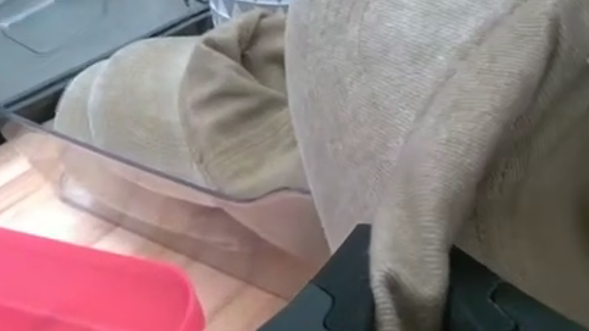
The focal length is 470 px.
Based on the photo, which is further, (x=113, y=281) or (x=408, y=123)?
(x=113, y=281)

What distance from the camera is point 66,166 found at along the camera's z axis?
0.867ft

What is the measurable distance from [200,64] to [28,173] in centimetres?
17.3

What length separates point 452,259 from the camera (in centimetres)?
8.0

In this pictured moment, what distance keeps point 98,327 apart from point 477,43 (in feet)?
0.772

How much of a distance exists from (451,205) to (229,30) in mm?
203

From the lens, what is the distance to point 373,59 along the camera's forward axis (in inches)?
4.37

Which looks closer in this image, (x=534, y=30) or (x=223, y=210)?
(x=534, y=30)

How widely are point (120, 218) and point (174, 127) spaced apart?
3.32 inches

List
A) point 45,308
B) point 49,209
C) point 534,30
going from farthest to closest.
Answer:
point 49,209 → point 45,308 → point 534,30

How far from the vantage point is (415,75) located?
9.7 cm

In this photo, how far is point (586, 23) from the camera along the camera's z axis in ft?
0.258

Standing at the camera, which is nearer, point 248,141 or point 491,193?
point 491,193

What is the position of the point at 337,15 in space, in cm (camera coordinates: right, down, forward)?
(1.2, -4.1, 12.6)

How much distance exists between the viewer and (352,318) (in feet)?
0.208

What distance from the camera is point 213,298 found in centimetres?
25.3

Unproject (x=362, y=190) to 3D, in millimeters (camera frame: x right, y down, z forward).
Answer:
(16, 6, 110)

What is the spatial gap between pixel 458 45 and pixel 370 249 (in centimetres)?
4.4

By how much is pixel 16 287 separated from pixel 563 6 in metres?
0.270

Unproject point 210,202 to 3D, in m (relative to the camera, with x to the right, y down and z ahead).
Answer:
(-0.036, 0.016, 0.211)

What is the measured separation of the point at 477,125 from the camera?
0.256 ft

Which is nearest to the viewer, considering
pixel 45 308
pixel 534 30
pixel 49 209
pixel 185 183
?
pixel 534 30

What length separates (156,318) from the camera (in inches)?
8.84
